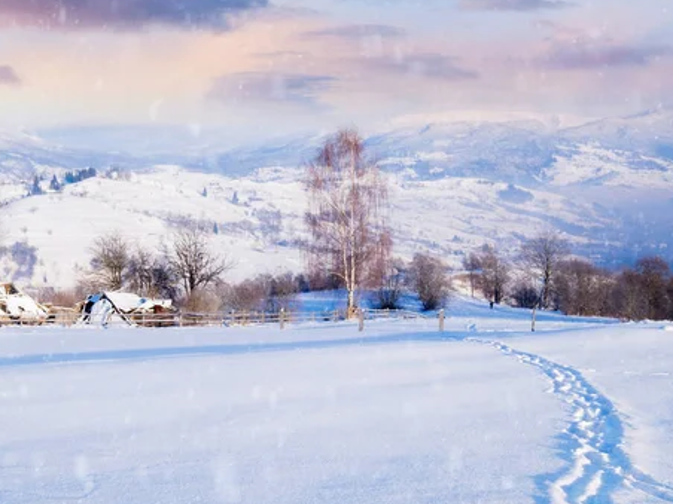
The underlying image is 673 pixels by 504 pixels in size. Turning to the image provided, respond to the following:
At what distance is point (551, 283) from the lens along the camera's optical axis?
261 ft

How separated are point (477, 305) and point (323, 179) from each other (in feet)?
137

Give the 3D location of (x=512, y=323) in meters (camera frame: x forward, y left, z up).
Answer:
(37.36, -8.96, -3.63)

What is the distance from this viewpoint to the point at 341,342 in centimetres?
2451

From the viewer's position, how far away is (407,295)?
70.1 metres

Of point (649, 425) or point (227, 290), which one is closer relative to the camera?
point (649, 425)

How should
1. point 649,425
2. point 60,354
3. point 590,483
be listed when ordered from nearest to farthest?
point 590,483
point 649,425
point 60,354

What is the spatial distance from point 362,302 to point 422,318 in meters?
19.3

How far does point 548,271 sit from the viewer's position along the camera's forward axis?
7783cm

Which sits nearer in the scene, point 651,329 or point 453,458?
point 453,458

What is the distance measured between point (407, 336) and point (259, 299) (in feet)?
142

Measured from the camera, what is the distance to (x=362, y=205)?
3578 centimetres

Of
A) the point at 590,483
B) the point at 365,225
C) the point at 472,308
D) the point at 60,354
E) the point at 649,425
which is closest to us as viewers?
the point at 590,483

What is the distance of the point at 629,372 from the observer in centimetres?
1526

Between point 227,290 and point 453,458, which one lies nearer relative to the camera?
point 453,458

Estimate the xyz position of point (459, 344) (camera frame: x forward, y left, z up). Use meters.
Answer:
(22.96, -3.84, -2.89)

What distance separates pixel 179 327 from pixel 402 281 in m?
36.1

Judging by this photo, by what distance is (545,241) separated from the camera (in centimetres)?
7973

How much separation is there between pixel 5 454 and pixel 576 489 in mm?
5914

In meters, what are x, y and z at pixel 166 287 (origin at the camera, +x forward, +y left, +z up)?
(61.53, 14.62, -3.06)

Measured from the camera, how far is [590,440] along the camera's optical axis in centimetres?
871

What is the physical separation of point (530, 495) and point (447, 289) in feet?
229

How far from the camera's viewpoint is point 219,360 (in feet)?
60.5
